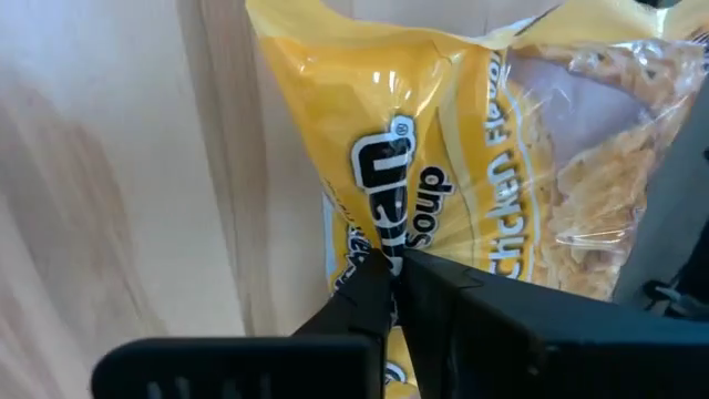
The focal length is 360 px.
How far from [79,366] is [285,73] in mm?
104

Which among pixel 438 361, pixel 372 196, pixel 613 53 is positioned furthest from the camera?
pixel 613 53

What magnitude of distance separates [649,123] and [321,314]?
0.13 metres

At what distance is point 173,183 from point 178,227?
0.01 metres

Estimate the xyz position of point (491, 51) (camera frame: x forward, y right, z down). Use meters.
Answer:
(0.095, 0.036, -0.041)

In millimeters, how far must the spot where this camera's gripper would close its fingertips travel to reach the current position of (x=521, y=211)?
45

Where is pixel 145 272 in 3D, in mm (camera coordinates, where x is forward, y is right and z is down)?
(98, -58, 19)

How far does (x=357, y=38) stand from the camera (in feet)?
0.27

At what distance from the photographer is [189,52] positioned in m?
0.08

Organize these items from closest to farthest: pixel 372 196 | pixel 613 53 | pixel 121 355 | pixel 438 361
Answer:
pixel 121 355 → pixel 438 361 → pixel 372 196 → pixel 613 53

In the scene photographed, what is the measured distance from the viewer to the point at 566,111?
0.366ft

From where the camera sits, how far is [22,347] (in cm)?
9.3

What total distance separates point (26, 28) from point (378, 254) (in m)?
0.09

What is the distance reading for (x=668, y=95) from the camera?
11.8 cm

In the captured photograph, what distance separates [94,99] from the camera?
0.246ft

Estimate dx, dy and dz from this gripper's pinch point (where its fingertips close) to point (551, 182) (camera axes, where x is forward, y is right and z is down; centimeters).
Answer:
(0.9, 5.4, -2.6)

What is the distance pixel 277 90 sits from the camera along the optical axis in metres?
0.09

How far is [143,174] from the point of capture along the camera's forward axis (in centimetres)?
8.6

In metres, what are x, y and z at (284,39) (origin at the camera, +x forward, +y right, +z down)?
(0.079, -0.016, -0.036)

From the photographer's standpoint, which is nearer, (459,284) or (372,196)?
(459,284)

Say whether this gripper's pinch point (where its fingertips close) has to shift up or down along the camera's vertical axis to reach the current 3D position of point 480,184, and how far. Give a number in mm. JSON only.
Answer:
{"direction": "up", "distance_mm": 24}

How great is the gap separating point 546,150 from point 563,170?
0.01 meters

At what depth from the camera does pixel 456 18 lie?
0.10 metres

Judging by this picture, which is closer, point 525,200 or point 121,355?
point 121,355

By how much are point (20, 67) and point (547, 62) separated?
12.7 cm

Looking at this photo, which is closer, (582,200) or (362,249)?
(362,249)

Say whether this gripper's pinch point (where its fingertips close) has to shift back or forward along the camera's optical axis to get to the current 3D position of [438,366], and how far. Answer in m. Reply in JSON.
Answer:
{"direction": "back", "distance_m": 0.043}
